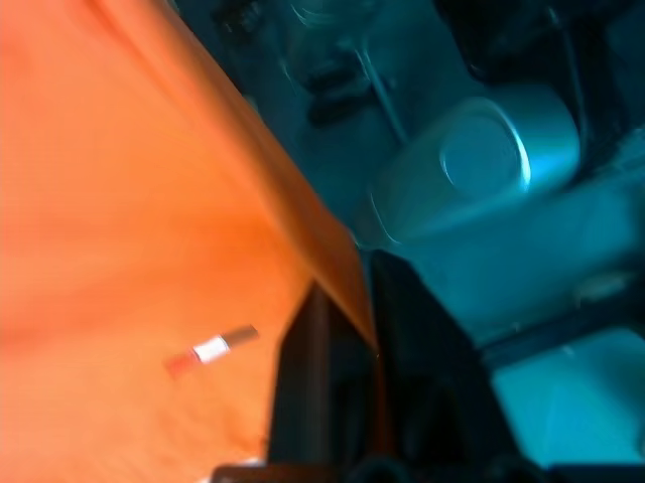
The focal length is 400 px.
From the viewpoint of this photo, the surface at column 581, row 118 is 26.1 centimetres away.
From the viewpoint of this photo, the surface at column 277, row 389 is 6.6 centimetres away.
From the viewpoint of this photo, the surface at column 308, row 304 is 7.5 centimetres away.
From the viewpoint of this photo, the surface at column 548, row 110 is 26.2 centimetres away.
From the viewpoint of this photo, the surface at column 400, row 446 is 6.7 centimetres away.
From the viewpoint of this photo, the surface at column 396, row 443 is 6.7 centimetres away.
